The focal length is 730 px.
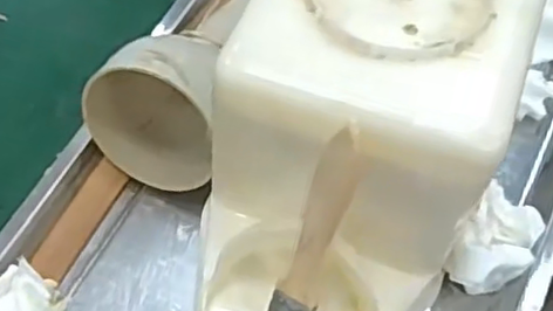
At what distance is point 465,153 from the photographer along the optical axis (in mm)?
311

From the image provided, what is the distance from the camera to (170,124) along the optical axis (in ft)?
1.591

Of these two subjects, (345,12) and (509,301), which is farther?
(509,301)

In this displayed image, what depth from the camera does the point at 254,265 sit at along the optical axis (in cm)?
39.9

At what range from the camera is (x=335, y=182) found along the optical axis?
316mm

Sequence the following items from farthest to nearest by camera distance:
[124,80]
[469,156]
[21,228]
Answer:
[124,80], [21,228], [469,156]

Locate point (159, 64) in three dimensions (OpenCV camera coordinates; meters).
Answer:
(-0.065, -0.050, 0.402)

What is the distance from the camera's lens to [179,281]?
0.435 metres

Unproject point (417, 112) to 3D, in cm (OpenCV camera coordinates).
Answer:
(5.7, -1.7, 31.3)

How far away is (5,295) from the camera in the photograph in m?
0.365

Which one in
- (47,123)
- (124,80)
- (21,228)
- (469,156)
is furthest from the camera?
(47,123)

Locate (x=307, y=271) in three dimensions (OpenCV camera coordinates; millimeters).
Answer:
(14, 55, 347)

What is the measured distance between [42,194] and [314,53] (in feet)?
0.699

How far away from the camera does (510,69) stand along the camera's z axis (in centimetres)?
33.3

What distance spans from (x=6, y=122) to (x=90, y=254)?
170mm

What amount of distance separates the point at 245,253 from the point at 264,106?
0.105 m

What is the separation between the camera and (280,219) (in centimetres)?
37.9

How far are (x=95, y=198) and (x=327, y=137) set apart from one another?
0.202 meters

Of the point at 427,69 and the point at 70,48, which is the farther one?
the point at 70,48

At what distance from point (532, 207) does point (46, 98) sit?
1.187 ft

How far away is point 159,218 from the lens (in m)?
0.455

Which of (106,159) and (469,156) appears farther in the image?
(106,159)
